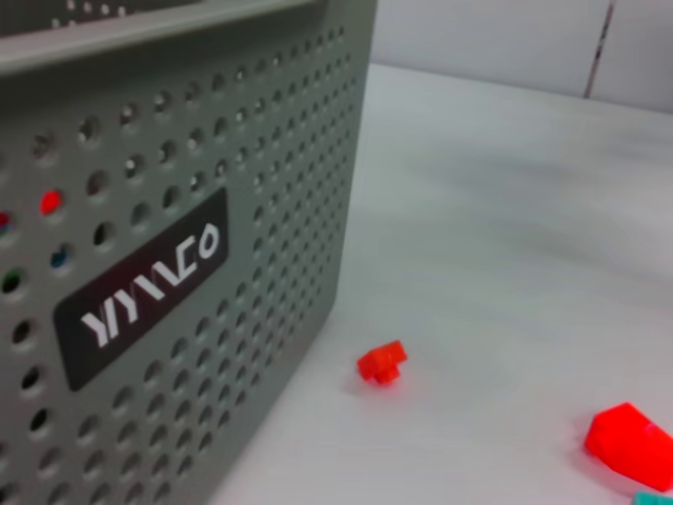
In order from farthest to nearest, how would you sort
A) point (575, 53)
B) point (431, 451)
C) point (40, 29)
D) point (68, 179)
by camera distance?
point (575, 53), point (40, 29), point (431, 451), point (68, 179)

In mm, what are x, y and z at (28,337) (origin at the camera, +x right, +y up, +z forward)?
(-53, -14, 113)

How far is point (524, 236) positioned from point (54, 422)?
1.129ft

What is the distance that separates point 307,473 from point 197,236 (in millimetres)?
117

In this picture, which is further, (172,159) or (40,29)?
(40,29)

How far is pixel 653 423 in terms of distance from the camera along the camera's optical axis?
9.78 inches

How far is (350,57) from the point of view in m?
0.23

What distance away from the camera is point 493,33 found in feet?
2.47

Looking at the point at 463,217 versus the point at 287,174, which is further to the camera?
the point at 463,217

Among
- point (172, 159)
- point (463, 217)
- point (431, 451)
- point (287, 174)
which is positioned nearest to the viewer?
point (172, 159)

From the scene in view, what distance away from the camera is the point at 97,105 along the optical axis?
0.11 meters

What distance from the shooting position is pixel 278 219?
197 millimetres

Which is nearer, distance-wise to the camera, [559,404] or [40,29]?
[559,404]

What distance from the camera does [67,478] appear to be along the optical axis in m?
0.13

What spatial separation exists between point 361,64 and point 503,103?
48.7 cm

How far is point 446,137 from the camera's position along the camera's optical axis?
579mm

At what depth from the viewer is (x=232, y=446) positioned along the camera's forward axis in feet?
0.71

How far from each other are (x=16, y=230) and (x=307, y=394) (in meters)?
0.18

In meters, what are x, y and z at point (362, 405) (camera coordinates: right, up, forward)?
(0.013, -0.062, 0.266)

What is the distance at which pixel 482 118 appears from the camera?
2.089 feet

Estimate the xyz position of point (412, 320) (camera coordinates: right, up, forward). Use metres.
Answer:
(0.042, -0.032, 0.323)

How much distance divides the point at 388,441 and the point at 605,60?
62.2 centimetres

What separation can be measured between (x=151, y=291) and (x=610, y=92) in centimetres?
71.5
